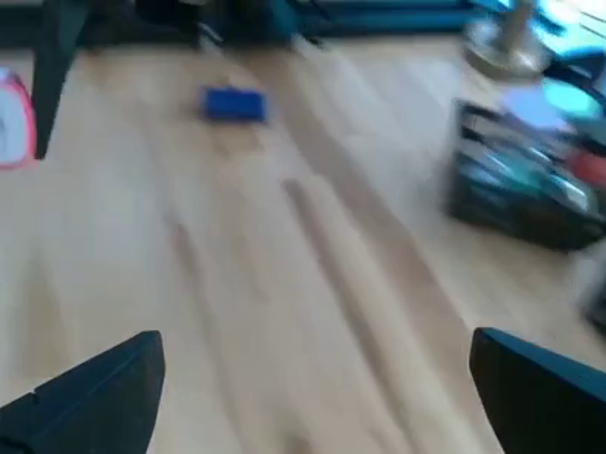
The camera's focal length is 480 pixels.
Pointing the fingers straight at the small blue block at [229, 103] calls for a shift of 6.2 centimetres left and 3.9 centimetres up.
